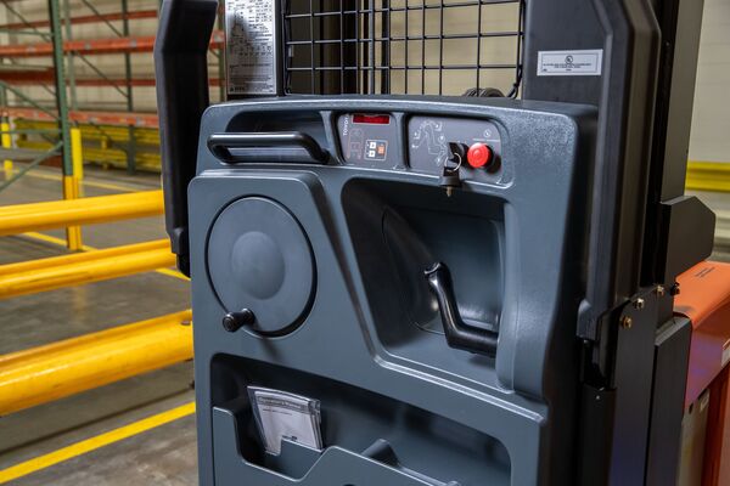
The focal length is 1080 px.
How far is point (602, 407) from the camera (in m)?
1.845
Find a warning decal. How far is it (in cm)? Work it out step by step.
Pixel: (570, 62)
Endpoints: (538, 63), (602, 61)
Span in the image = sqrt((602 - 538)**2 + (63 - 61)**2) = 64 px
True span ~ 11.0 cm
Depth = focal length * true span / span in the image = 1080 * 11.0 / 64 = 185.6 cm
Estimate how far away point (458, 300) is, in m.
2.017
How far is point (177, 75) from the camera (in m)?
2.336
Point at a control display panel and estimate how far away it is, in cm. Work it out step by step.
Pixel: (424, 145)
Endpoints: (338, 134), (501, 153)
Span in the image = sqrt((501 - 338)**2 + (153 - 134)**2) = 164 px
True span ~ 28.8 cm
Depth = focal length * true span / span in the image = 1080 * 28.8 / 164 = 189.7 cm
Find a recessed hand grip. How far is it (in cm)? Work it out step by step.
Pixel: (265, 142)
Endpoints: (208, 143), (326, 151)
Span in the image = sqrt((326 - 208)**2 + (151 - 143)**2) = 118 px
True span ~ 22.8 cm
Depth = focal length * true span / span in the image = 1080 * 22.8 / 118 = 208.7 cm
